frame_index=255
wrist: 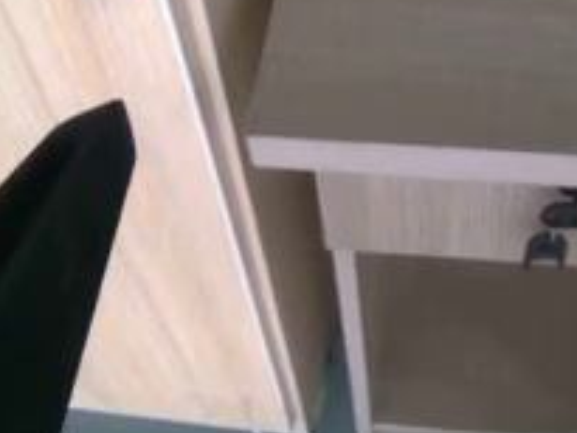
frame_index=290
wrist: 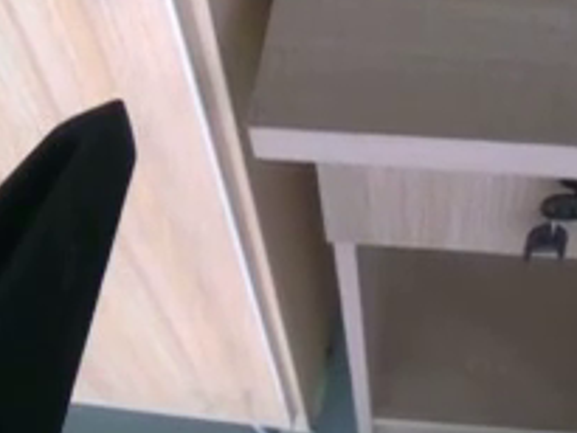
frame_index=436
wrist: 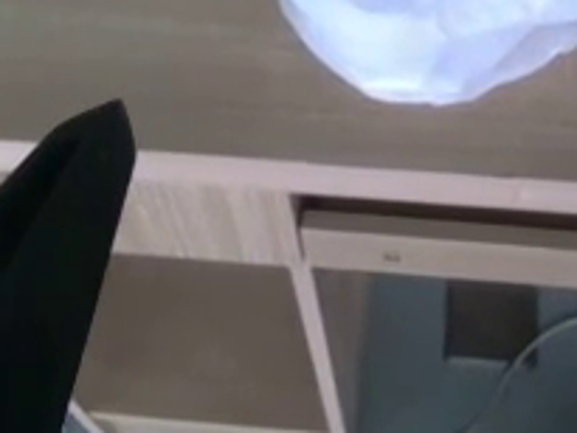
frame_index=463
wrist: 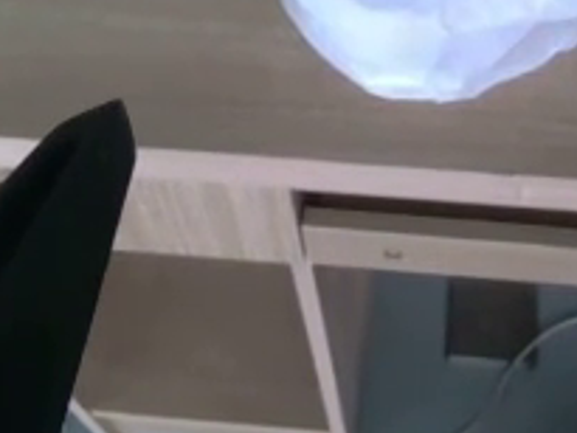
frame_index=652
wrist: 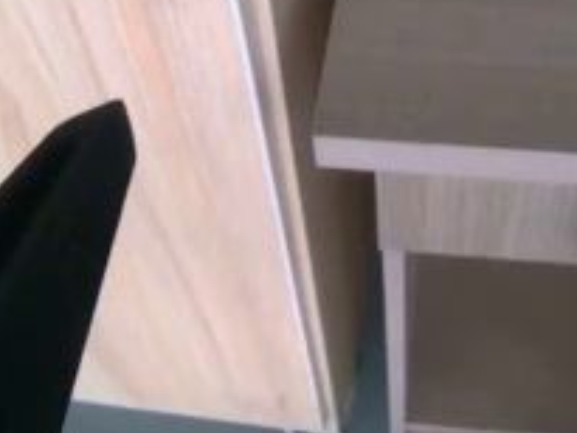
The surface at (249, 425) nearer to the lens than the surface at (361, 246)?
no

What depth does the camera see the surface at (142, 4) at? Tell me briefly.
I'd estimate 48.3 cm.

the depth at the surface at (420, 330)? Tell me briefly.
It's 105.6 cm away.

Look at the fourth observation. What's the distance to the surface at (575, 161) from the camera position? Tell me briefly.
Depth: 46.0 cm.

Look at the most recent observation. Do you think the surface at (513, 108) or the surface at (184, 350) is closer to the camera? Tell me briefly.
Going with the surface at (513, 108).

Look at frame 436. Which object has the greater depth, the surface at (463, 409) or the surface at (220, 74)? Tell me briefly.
My answer is the surface at (463, 409).

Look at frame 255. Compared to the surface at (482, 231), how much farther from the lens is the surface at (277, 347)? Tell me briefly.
The surface at (277, 347) is 30.9 cm farther back.

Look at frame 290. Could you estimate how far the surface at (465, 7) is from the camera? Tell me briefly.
51.5 cm, roughly.

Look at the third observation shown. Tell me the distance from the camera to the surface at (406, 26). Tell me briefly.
Roughly 42.2 cm.

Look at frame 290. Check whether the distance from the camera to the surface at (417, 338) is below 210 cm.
yes

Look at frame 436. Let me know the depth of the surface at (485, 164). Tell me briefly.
It's about 46.4 cm away.

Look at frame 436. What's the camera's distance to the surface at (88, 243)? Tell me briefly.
About 11.8 cm from the camera.

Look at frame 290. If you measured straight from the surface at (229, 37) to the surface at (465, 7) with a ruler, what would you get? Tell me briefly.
Roughly 13.7 cm.

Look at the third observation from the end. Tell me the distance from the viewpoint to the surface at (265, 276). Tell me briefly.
Depth: 111.5 cm.

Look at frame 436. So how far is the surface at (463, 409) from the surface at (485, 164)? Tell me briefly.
About 72.9 cm.

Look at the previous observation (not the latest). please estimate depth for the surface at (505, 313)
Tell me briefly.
Looks like 119.4 cm.

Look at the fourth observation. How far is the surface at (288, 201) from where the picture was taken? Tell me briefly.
The depth is 54.5 cm.

